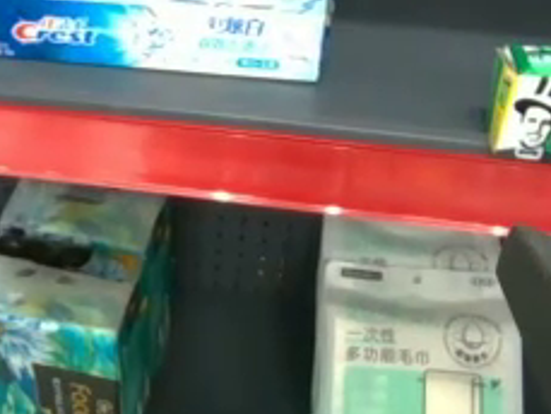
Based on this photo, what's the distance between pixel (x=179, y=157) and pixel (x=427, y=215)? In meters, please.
0.135 m
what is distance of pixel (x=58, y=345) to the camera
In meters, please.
0.588 m
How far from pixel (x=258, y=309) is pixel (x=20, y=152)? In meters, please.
0.483 m
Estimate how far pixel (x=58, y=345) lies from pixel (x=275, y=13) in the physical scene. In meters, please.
0.301 m
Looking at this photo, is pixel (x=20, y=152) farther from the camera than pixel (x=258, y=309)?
No
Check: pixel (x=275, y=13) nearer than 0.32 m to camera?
No
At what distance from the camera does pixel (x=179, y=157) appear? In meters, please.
0.432 m
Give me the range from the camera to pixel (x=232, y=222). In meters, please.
0.838 m
